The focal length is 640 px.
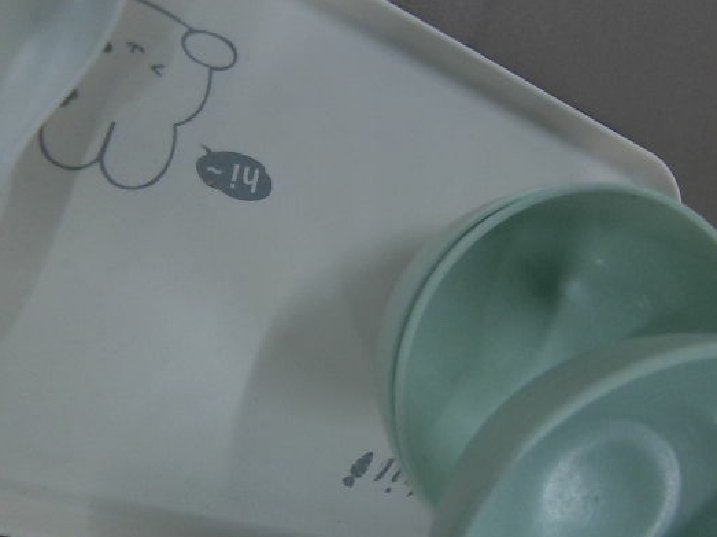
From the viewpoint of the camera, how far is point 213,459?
0.818 feet

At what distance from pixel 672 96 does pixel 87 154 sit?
10.41 inches

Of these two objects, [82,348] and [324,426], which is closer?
[82,348]

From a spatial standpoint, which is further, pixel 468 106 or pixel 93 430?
pixel 468 106

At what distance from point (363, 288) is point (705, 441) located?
134mm

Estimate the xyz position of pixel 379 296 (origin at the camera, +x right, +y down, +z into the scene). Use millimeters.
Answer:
(9, 12, 266)

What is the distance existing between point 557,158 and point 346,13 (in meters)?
0.114

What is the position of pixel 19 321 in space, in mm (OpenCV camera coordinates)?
(-115, 18, 221)

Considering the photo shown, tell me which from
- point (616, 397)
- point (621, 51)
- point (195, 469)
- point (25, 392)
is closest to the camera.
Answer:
point (616, 397)

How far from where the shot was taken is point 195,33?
22.9 centimetres

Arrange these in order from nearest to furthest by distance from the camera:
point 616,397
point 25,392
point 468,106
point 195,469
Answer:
1. point 616,397
2. point 25,392
3. point 195,469
4. point 468,106

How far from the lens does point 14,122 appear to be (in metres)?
0.203

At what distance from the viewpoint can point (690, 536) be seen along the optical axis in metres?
0.202

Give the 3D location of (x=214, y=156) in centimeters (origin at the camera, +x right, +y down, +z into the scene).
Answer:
(-5.3, -4.1, 23.7)

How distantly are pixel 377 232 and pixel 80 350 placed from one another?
0.392 feet

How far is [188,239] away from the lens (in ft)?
0.778

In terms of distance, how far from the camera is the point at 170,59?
0.228 metres

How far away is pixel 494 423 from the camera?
18.0cm

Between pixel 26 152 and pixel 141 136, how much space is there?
3.7cm

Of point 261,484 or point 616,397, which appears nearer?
point 616,397

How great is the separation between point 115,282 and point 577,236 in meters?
0.178

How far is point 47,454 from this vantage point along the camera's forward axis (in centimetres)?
22.9

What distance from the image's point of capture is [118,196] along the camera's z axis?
22.7 cm
